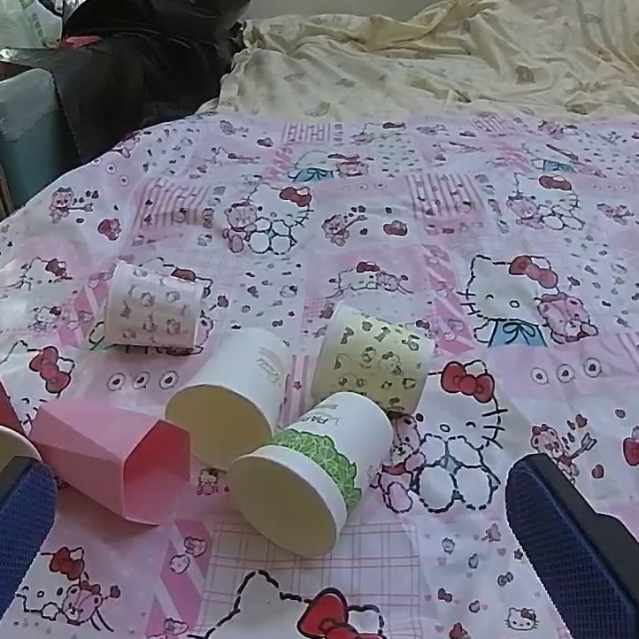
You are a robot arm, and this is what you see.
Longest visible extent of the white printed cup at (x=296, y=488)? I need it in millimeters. 97 millimeters
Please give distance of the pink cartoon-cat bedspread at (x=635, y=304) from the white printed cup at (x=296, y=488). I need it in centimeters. 35.1 centimeters
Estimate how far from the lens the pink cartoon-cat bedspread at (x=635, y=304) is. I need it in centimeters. 40.8 centimeters
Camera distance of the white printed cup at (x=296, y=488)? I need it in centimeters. 25.7 centimeters
